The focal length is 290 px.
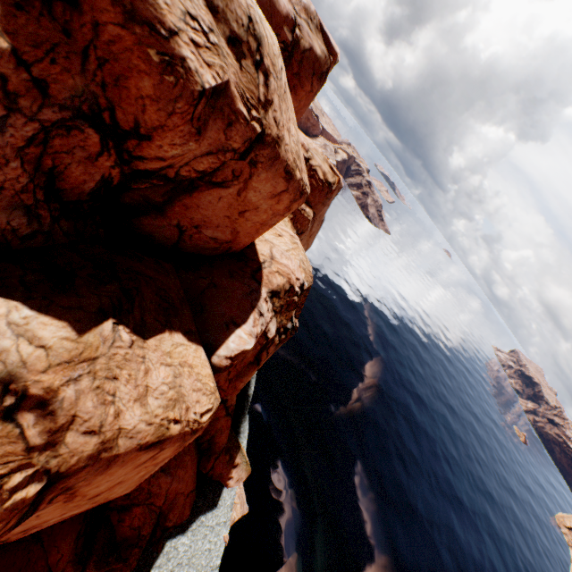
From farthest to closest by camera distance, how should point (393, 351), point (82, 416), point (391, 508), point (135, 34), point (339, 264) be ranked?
1. point (339, 264)
2. point (393, 351)
3. point (391, 508)
4. point (82, 416)
5. point (135, 34)

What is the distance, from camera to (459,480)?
61000 millimetres

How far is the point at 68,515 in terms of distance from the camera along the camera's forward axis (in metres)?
13.6

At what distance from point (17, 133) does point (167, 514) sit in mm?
23785

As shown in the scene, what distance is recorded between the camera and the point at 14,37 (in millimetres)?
7367

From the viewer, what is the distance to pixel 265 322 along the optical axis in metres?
21.6

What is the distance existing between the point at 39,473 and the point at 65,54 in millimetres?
12479

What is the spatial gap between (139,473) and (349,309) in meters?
57.5

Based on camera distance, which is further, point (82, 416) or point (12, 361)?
point (82, 416)

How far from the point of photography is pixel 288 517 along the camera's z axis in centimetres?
2995

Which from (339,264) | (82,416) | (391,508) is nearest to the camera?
(82,416)

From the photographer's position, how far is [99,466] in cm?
1052

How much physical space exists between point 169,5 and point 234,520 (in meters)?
34.6

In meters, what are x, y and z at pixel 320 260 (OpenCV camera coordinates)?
(8.46, -6.26, 70.31)

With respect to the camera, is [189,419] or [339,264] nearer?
[189,419]

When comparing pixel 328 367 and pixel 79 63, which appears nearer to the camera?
pixel 79 63

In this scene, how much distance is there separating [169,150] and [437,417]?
81.2 meters

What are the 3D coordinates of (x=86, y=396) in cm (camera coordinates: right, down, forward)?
(-673, 372, 964)

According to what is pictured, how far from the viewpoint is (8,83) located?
297 inches

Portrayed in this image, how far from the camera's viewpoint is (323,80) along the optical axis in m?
22.2

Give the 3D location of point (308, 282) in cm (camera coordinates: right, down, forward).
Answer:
(214, -29, 2691)

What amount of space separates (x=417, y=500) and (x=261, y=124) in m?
58.9

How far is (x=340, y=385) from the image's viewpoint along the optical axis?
1922 inches
